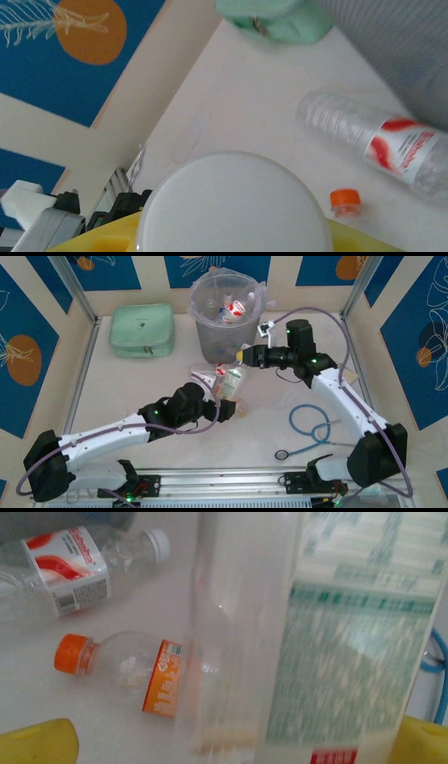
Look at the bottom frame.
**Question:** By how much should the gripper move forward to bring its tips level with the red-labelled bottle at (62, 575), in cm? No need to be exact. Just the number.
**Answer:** 15

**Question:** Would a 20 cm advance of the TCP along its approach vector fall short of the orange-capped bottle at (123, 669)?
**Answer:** No.

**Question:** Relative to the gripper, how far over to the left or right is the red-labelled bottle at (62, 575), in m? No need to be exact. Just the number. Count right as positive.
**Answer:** -0.13

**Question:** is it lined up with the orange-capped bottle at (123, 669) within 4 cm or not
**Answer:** No.

